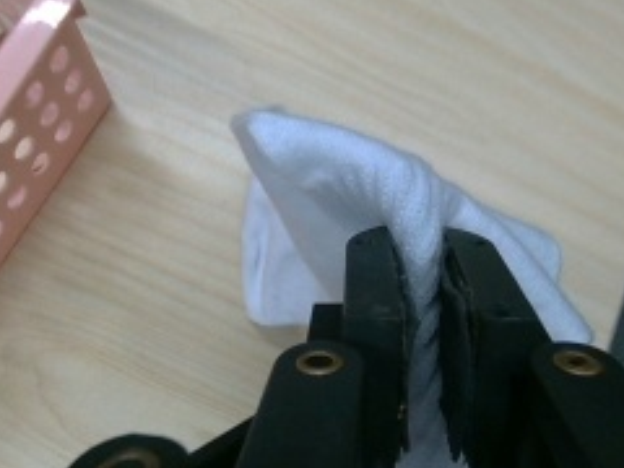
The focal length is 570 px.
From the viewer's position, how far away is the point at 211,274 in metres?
0.24

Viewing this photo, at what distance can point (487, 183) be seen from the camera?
0.26 meters

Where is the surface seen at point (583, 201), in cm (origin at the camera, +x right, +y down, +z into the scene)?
(12.8, -1.5, 25.5)

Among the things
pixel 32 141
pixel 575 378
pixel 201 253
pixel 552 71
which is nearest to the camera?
pixel 575 378

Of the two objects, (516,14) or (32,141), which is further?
(516,14)

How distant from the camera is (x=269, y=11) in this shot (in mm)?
270

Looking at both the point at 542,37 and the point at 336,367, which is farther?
the point at 542,37

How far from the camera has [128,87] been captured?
0.26 meters

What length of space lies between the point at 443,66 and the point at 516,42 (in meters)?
0.04

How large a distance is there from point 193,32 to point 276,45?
0.124ft

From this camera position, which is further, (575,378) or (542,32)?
(542,32)

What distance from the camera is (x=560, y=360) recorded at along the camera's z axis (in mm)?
67

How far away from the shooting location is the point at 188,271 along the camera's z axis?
238 millimetres

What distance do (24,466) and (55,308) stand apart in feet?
0.19

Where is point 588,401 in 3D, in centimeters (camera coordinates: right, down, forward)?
(3.1, 1.9, 5.9)

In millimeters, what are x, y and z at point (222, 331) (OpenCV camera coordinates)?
(-36, 39, 233)

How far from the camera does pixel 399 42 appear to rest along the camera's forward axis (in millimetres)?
269

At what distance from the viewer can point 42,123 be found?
208 mm

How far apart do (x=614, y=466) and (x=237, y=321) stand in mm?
193

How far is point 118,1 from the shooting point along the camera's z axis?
0.27 meters

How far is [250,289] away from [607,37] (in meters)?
0.22

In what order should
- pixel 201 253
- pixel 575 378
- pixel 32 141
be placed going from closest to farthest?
1. pixel 575 378
2. pixel 32 141
3. pixel 201 253

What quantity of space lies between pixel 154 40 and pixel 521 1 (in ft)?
0.59
